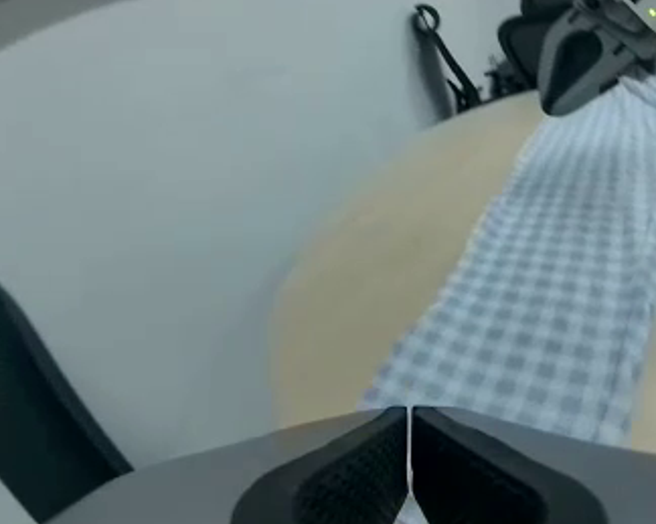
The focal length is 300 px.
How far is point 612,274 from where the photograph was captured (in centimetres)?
18.1

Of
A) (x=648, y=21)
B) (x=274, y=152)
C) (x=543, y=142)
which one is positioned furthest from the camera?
(x=274, y=152)

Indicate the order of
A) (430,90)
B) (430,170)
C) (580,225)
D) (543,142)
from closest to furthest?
1. (580,225)
2. (543,142)
3. (430,170)
4. (430,90)

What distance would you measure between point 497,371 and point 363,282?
189 millimetres

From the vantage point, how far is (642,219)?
7.65 inches

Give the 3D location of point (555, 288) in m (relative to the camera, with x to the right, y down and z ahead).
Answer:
(0.186, 0.023, 0.206)

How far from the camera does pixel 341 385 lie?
10.15 inches

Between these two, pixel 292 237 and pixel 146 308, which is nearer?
pixel 146 308

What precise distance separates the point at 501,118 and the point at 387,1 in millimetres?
1155

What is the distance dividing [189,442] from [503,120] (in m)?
0.98

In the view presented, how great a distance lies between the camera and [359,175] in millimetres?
1071

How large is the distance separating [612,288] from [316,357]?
0.902 feet

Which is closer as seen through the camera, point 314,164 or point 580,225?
point 580,225

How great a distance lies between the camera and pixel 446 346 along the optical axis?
0.23m

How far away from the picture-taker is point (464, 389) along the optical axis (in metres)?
0.19

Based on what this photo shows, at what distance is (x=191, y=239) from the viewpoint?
66.5cm

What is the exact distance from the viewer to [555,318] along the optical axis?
189 mm

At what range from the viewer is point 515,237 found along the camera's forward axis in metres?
0.27

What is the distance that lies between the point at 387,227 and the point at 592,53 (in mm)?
324

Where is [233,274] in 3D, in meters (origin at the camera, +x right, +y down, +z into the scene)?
(-0.223, 0.028, 0.736)

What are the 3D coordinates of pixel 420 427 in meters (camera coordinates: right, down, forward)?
(0.029, 0.058, 0.094)

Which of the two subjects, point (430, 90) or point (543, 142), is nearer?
point (543, 142)

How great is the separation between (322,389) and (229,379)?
1.738 feet
